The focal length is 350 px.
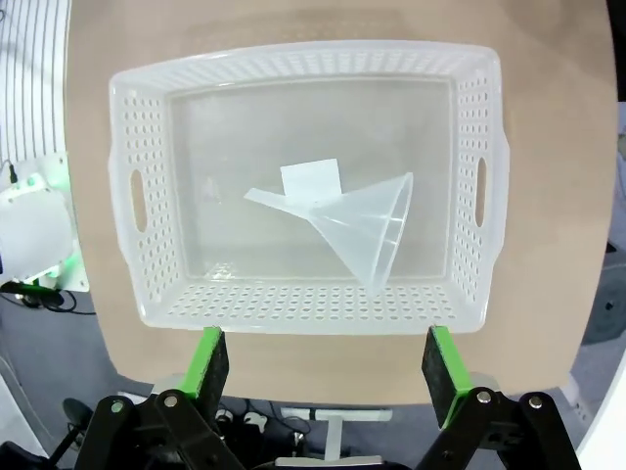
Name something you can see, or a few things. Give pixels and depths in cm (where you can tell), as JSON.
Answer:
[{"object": "clear plastic funnel", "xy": [357, 220]}, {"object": "white perforated plastic basket", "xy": [469, 175], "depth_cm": 27.1}]

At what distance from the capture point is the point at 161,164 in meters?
0.31

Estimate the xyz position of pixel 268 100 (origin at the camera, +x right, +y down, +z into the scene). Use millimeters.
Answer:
(-40, -123, 292)

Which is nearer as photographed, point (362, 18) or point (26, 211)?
point (362, 18)

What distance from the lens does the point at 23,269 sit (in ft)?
1.32

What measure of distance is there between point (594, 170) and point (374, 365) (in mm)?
316

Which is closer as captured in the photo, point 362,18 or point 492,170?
point 492,170

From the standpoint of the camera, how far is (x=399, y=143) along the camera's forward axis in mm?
294

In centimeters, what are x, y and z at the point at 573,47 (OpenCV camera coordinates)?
(25.6, -19.1, 24.3)

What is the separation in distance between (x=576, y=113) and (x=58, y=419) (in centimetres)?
302.8

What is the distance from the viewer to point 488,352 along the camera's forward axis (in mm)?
348

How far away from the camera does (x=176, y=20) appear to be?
0.899 feet

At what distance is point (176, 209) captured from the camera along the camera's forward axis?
1.080 feet

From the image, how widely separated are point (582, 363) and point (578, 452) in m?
1.25

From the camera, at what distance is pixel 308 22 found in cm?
26.8

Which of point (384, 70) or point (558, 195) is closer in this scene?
point (384, 70)

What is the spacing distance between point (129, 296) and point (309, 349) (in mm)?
214

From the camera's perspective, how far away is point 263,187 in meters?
0.32
